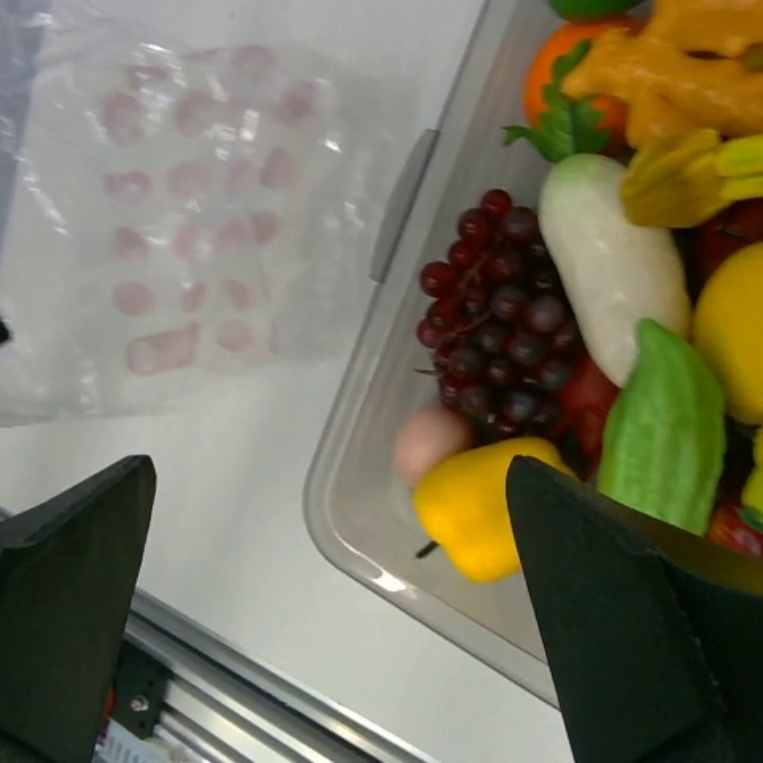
How far the fingers are from the food at column 608, row 263? (in cm) -> 22.1 cm
